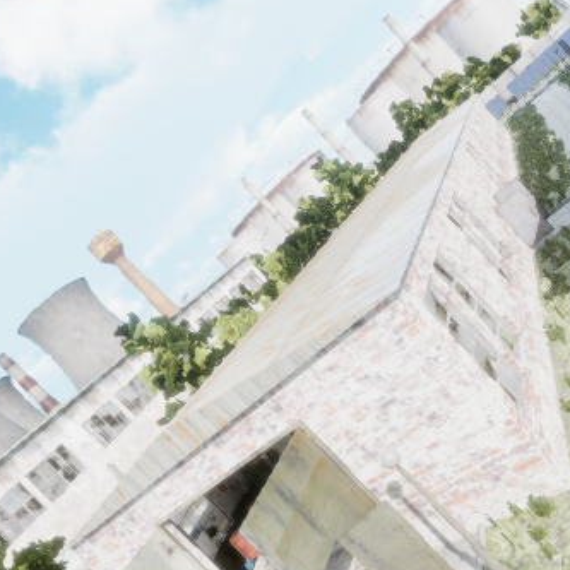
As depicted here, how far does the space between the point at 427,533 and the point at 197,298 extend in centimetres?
5117

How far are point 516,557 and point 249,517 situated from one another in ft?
15.9

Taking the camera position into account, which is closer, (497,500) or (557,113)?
(497,500)

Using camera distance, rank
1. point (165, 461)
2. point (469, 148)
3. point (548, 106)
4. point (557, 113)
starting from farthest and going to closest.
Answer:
point (548, 106) → point (557, 113) → point (469, 148) → point (165, 461)

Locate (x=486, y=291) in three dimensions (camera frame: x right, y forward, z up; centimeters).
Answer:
(518, 1375, -18)

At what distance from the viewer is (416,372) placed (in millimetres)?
10060

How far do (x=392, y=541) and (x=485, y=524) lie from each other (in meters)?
2.07

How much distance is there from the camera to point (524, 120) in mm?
48108

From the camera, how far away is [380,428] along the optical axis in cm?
1081

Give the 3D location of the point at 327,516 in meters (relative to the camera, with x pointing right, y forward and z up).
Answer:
(0.85, 10.59, -4.48)

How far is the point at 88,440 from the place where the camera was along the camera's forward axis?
139 feet

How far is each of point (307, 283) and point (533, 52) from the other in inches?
2738

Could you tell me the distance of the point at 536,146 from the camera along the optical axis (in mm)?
35120

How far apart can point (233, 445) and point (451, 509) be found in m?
4.80

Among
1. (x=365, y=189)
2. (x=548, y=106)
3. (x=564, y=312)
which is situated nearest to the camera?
(x=564, y=312)

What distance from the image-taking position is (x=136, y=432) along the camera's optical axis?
45419 millimetres

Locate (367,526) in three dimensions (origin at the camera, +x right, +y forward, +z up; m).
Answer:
(1.57, 10.26, -4.55)

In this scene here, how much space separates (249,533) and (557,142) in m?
30.9

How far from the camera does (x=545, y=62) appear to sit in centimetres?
6486

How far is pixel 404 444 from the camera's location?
35.3 feet

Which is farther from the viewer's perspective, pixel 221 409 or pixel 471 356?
pixel 221 409

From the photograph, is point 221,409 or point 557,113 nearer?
point 221,409

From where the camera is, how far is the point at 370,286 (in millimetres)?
10767
